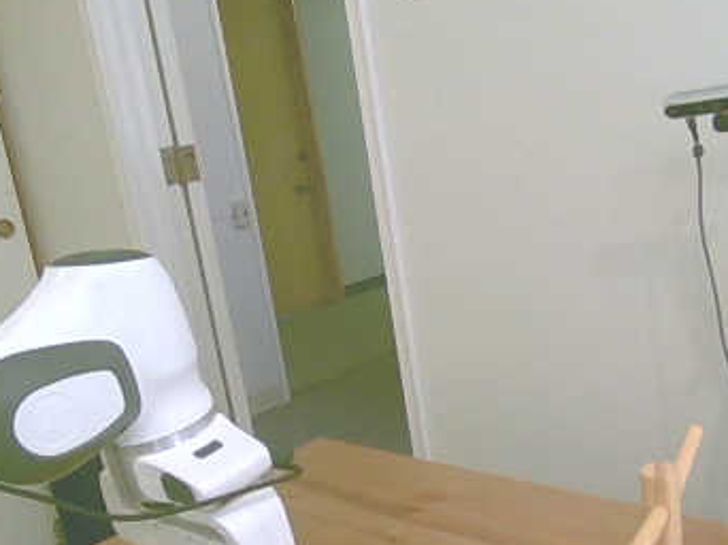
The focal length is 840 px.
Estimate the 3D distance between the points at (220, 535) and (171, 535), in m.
0.07
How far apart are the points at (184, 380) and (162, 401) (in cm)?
2.1
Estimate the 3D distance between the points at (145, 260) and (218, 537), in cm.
20.5
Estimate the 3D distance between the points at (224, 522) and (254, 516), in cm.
2.1
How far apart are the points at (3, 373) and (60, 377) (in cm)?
3.1
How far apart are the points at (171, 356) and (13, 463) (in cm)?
12.3
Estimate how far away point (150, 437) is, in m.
0.59
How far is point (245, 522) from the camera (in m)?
0.58
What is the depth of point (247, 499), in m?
0.59
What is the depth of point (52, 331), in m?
0.53
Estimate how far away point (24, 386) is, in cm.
50.2
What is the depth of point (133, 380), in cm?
55.6
